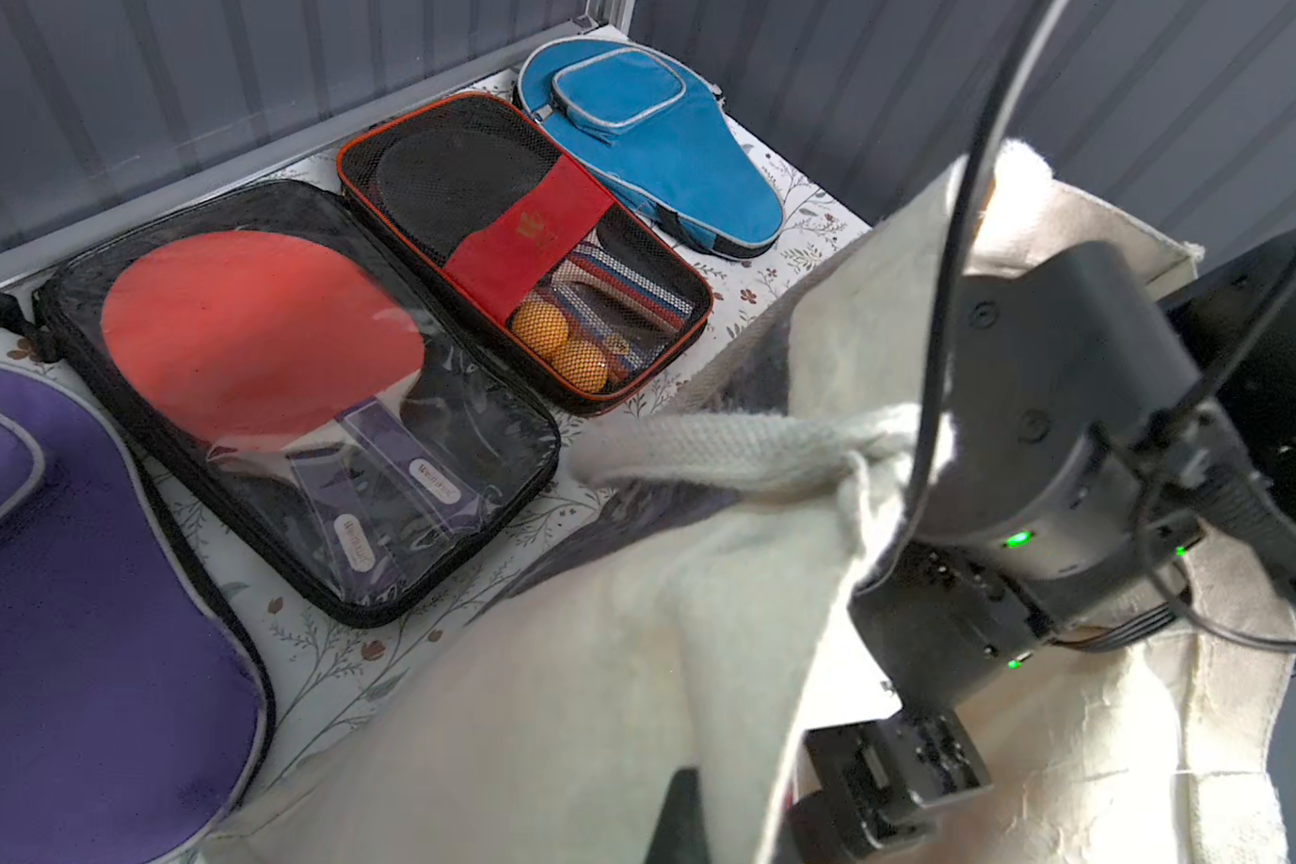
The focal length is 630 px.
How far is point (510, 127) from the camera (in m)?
0.530
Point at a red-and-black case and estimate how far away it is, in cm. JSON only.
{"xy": [528, 239], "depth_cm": 47.7}
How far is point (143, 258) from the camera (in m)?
0.373
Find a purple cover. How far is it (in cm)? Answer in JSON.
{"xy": [7, 611], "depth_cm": 29.3}
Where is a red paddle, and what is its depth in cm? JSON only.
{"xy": [282, 366], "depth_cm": 37.5}
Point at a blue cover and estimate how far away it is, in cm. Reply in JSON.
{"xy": [646, 134], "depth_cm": 58.4}
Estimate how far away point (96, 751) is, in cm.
28.2
